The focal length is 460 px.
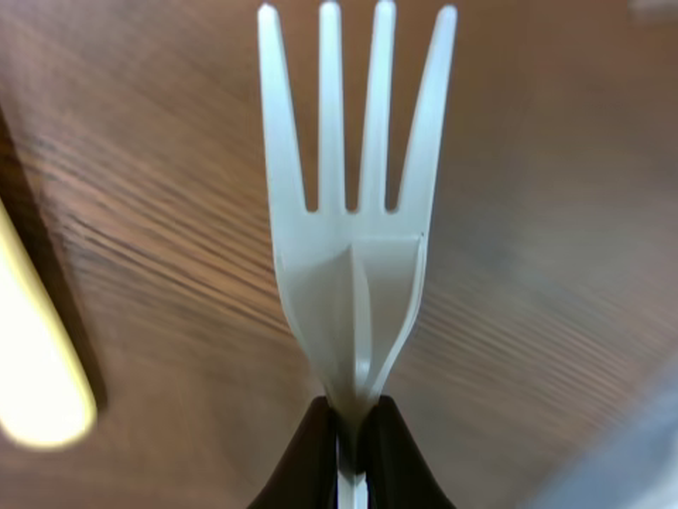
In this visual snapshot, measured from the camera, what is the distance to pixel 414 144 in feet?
0.332

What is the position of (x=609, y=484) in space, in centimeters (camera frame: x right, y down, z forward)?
(11.0, 9.3, 18.0)

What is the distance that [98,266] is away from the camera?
101 millimetres

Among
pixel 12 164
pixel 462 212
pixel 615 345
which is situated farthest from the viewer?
pixel 615 345

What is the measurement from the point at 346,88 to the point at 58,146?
57 mm

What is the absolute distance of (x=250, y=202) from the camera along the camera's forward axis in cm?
10.0

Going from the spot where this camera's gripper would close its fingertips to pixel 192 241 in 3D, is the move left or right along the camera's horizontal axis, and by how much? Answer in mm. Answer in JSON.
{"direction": "left", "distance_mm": 35}

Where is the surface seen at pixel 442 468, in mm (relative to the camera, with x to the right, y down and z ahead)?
(36, 74, 156)

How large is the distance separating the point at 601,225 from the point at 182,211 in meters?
0.106

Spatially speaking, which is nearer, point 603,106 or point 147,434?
point 603,106

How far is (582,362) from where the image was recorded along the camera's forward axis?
0.144m

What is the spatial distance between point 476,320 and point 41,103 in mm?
112

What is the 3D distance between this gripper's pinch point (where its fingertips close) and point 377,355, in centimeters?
1.6

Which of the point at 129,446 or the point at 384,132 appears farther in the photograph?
the point at 129,446

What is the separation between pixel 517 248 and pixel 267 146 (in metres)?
0.069

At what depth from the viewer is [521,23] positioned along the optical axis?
93 mm

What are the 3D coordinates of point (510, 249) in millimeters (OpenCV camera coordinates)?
(45, -1, 118)

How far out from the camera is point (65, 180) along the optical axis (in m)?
0.092

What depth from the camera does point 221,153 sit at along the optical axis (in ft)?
0.310

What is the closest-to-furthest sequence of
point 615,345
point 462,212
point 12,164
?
point 12,164 → point 462,212 → point 615,345

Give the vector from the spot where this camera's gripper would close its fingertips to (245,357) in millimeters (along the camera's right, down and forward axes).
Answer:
(-27, -8, 24)

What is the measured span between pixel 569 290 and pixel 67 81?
13.0 centimetres

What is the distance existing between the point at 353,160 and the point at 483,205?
35mm

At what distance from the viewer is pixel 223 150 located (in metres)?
0.094

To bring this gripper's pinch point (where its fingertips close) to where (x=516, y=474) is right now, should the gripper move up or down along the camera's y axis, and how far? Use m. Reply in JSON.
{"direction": "down", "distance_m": 0.047}

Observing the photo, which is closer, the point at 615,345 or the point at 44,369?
the point at 44,369

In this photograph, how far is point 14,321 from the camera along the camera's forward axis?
0.097 meters
